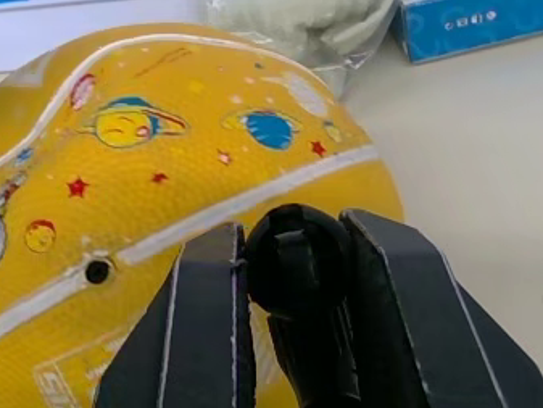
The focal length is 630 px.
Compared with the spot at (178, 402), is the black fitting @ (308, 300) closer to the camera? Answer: No
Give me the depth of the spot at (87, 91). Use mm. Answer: About 158 mm
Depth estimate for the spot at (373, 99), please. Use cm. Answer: About 39.0 cm
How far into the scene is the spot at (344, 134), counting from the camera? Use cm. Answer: About 17.6 cm
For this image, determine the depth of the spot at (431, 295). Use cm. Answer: About 7.2 cm
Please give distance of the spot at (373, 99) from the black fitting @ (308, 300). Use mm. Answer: About 315 mm
